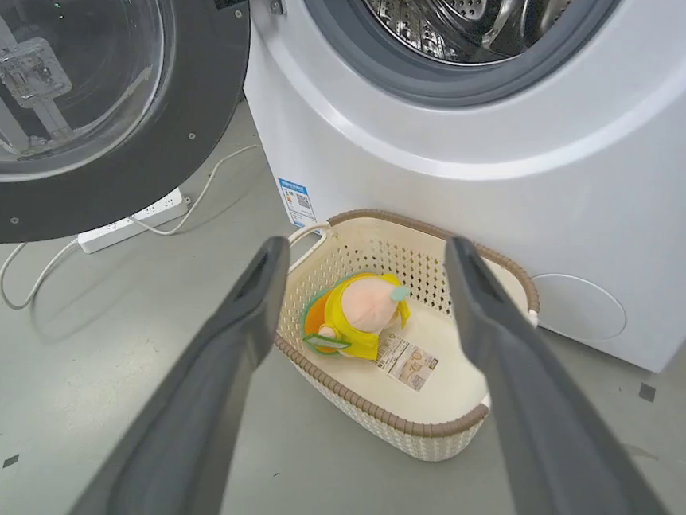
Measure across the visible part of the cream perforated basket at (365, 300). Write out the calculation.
True size ~ 30.1 cm
Opposite edges: (344, 213), (401, 449)
Size in pixels = sqrt((401 - 344)**2 + (449 - 213)**2) = 243 px
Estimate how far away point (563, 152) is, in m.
0.364
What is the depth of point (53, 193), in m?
0.427
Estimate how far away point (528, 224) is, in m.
0.425
